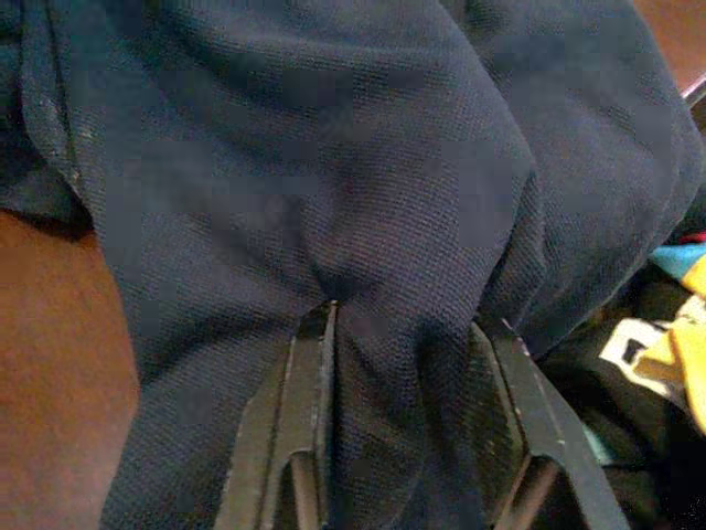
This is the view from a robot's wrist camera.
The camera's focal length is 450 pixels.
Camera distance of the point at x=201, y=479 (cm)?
8.9 centimeters

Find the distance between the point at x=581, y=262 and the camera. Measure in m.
0.121 meters

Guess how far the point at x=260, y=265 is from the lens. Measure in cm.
10.8 centimeters

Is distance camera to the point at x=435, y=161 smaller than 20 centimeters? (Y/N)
Y

